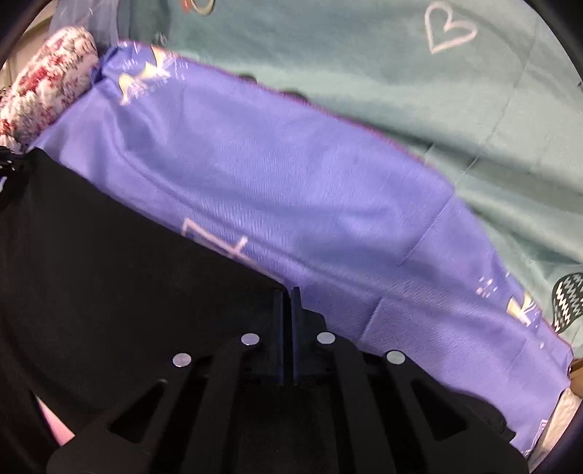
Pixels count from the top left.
What's the camera depth reading for the spot at 395,245? Answer in a sentence.
The spot at 395,245 lies at roughly 117 millimeters from the camera.

What is the distance between the camera and the purple sheet at 292,190? Answer in a sentence. It may not be in the frame, in which case answer 'NOT_FOUND'.
Relative to the camera, the purple sheet at 292,190 sits at a depth of 130 millimeters.

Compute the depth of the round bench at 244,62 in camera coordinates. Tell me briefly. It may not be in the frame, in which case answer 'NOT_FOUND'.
NOT_FOUND

